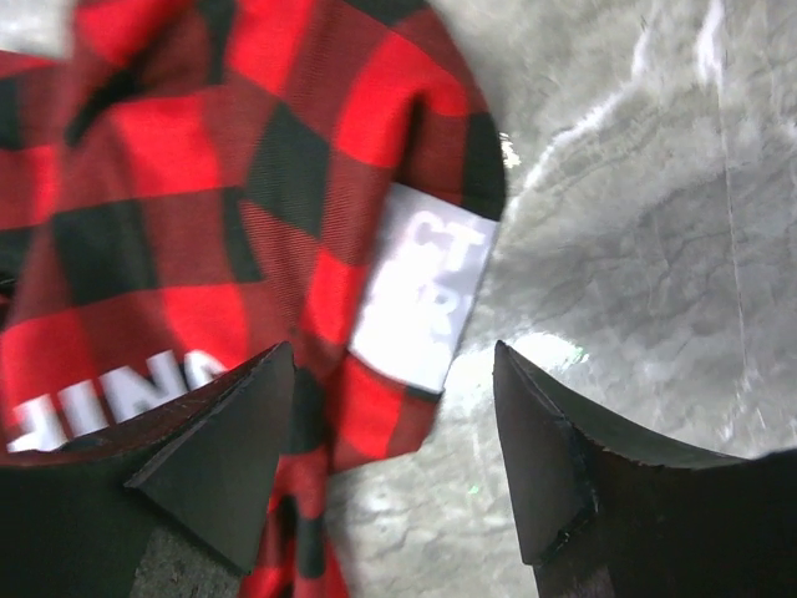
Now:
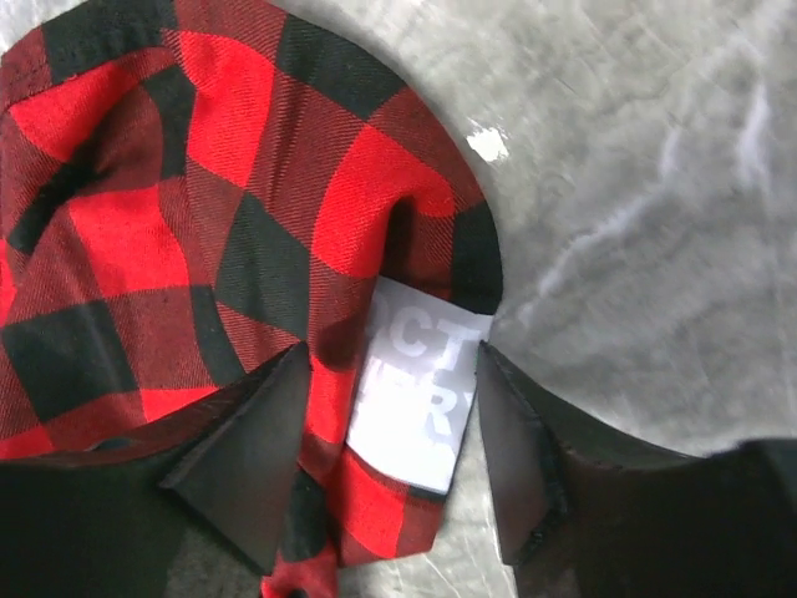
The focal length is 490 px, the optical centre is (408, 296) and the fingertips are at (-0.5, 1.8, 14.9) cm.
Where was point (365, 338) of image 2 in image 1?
[376, 241]
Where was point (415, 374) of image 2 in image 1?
[422, 276]
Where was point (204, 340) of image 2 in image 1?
[228, 239]
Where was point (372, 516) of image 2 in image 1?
[368, 417]
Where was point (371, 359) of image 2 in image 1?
[381, 262]
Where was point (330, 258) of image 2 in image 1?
[349, 163]
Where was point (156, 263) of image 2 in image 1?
[189, 167]
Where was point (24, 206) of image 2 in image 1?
[76, 104]
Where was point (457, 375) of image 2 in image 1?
[461, 277]
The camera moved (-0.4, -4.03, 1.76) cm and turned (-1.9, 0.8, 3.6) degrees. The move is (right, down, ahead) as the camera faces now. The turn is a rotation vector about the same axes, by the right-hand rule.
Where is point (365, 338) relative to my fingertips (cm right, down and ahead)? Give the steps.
Match in image 1: (376, 241)
Lens distortion: small
With the camera's turn undone = (376, 241) rotated by (1.9, -0.8, -3.6) degrees = (365, 227)
Shift in y = 227 − 338 = -111 px
Pixels from centre = 227 − 296 = -69 px
Depth = (focal length × move down − pixels from centre × move ahead) / shift = (490 × (-4.03) − (-69) × 1.76) / (-111) = (-1974.7 − (-121.44)) / (-111) = -1853.26 / (-111) = 16.7 cm
Right of the camera = (x − centre x) × depth / focal length = (365 − 408) × 16.7 / 490 = -1.5 cm
Down from the camera = (y − centre y) × depth / focal length = (338 − 296) × 16.7 / 490 = 1.4 cm
From the fingertips = (right, down, depth) − fingertips = (-1.5, 1.4, 16.7) − (-0.5, 1.8, 14.9) = (-1.0, -0.4, 1.8) cm
Would closing now pinch that exact spot? maybe
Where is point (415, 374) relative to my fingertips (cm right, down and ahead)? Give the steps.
Match in image 1: (422, 276)
Lens distortion: small
With the camera's turn undone = (422, 276) rotated by (1.9, -0.8, -3.6) degrees = (413, 259)
Shift in y = 259 − 374 = -115 px
Pixels from centre = 259 − 296 = -37 px
Depth = (focal length × move down − pixels from centre × move ahead) / shift = (490 × (-4.03) − (-37) × 1.76) / (-115) = (-1974.7 − (-65.12)) / (-115) = -1909.58 / (-115) = 16.6 cm
Right of the camera = (x − centre x) × depth / focal length = (415 − 408) × 16.6 / 490 = 0.2 cm
Down from the camera = (y − centre y) × depth / focal length = (374 − 296) × 16.6 / 490 = 2.6 cm
From the fingertips = (right, down, depth) − fingertips = (0.2, 2.6, 16.6) − (-0.5, 1.8, 14.9) = (0.7, 0.8, 1.7) cm
Would closing now pinch that exact spot? maybe
